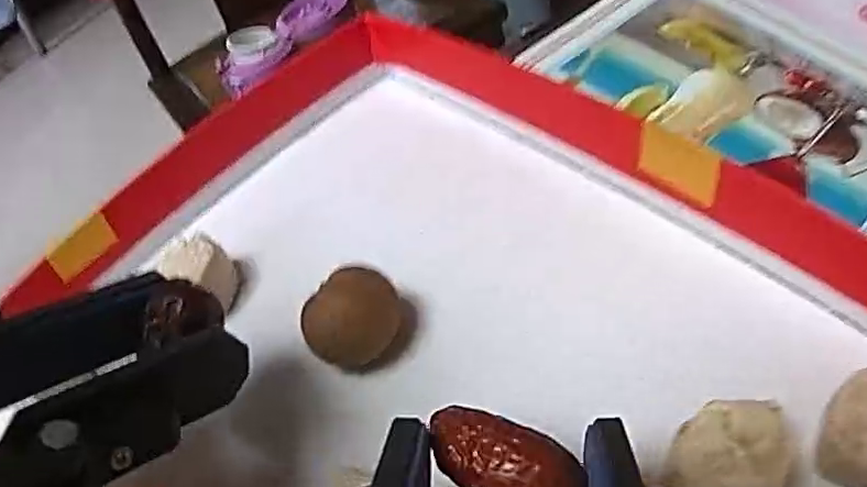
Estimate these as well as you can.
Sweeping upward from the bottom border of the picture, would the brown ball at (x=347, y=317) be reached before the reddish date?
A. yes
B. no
B.
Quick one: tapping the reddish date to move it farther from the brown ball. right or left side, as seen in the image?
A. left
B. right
A.
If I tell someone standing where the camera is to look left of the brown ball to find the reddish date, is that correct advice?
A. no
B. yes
A.
